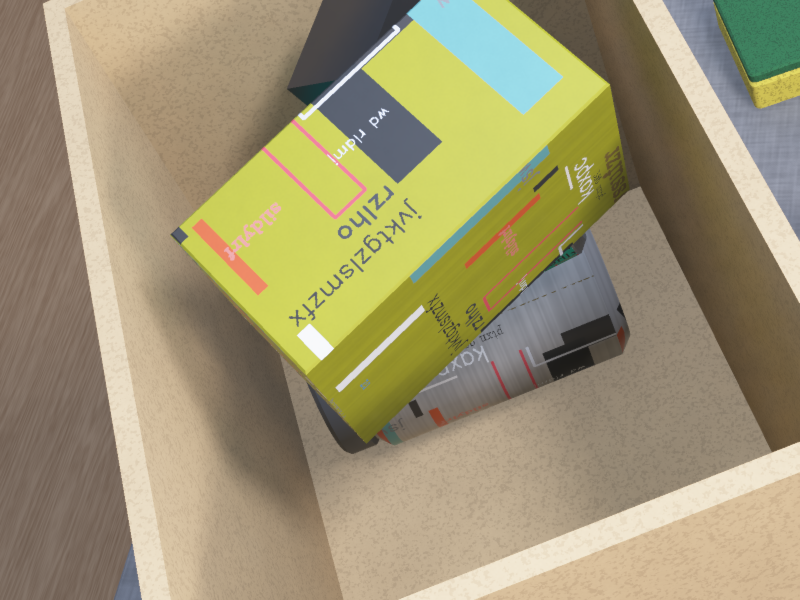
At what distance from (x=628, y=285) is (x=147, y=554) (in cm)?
33.3

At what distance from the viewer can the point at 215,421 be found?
0.573m

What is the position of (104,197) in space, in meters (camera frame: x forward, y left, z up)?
(0.545, 0.099, 0.034)

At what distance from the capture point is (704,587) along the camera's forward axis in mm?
433

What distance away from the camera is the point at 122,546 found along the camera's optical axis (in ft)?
5.018

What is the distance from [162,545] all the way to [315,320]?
79 mm

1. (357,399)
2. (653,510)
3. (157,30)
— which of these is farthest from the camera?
(157,30)

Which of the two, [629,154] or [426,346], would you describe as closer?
[426,346]

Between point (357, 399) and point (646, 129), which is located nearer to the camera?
point (357, 399)

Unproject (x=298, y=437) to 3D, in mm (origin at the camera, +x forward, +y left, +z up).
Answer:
(721, 45, -61)

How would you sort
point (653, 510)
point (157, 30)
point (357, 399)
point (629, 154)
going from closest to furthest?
point (653, 510), point (357, 399), point (157, 30), point (629, 154)

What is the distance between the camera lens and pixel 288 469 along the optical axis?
0.669 meters

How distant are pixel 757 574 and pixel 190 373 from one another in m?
0.218

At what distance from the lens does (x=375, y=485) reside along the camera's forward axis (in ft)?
2.299

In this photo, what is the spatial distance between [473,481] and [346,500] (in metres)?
0.057

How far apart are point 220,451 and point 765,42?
0.344m

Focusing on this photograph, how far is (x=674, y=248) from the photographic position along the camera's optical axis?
0.711m

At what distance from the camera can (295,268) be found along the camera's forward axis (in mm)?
484

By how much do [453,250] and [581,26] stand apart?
0.217 m

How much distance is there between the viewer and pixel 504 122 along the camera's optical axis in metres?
0.486

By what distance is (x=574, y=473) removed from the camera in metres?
0.674

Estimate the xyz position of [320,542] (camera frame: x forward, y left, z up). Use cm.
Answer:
(67.3, 3.3, -10.0)

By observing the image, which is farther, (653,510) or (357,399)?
(357,399)
